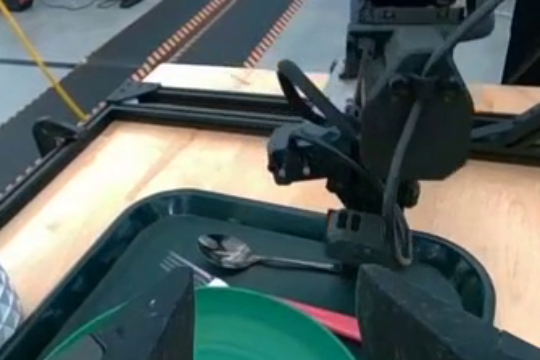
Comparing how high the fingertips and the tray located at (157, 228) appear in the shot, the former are lower.
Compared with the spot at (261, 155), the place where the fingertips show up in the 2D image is lower.
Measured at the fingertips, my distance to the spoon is 39.9 cm.
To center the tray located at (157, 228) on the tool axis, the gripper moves 8.6 cm to the left and 15.8 cm down.
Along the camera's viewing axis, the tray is 54.9 cm out.
